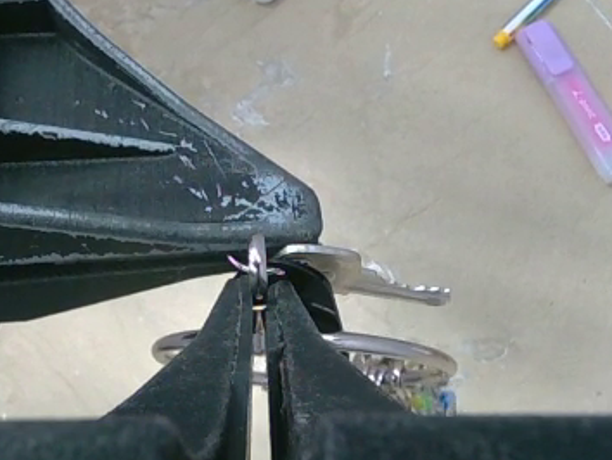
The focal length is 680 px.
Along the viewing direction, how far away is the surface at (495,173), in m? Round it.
0.43
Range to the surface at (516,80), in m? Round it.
0.45
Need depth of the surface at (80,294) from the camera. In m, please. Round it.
0.15
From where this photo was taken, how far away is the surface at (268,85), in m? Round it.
0.50
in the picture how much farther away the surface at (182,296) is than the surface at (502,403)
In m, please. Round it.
0.08
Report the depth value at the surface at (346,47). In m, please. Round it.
0.49
